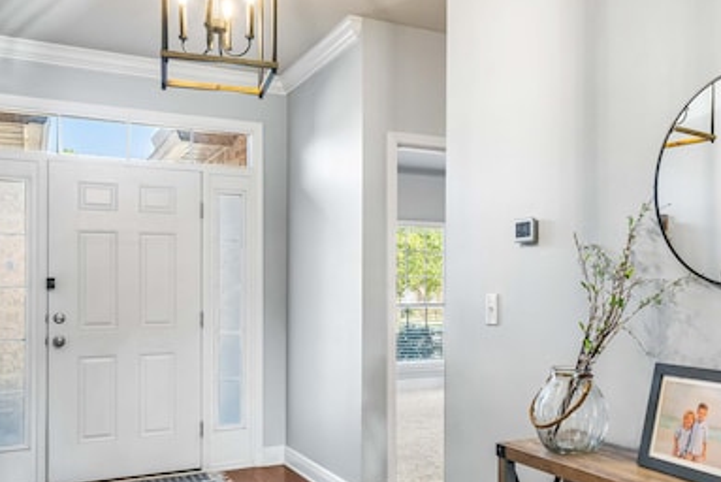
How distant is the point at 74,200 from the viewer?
4684 millimetres

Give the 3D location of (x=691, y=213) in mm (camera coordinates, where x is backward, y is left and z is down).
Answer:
(-1875, -870, -74)

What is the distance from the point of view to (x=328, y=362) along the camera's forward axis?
4.38m

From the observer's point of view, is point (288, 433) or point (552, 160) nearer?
point (552, 160)

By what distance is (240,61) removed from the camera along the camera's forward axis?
224 cm

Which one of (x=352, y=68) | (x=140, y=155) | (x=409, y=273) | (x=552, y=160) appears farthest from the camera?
(x=409, y=273)

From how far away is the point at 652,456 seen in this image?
1.77 meters

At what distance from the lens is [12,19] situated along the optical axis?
14.0 feet

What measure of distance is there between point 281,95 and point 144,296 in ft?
5.31

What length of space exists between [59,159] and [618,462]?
3857 millimetres

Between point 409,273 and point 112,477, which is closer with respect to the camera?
point 112,477

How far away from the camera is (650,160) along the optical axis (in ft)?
6.74

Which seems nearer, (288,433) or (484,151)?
(484,151)

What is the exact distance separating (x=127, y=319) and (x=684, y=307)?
368 cm

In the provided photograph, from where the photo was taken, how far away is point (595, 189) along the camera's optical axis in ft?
7.44

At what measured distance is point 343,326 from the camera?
13.7 ft

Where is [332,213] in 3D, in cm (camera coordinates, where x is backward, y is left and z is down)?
(-441, 16, -16)

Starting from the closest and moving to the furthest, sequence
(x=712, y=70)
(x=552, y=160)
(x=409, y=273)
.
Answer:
(x=712, y=70), (x=552, y=160), (x=409, y=273)

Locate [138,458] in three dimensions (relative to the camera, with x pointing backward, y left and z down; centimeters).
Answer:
(-474, 137, 136)

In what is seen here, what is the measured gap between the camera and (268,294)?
5086 millimetres

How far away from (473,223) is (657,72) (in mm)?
1050

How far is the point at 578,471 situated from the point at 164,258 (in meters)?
3.55

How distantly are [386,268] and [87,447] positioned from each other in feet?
7.14
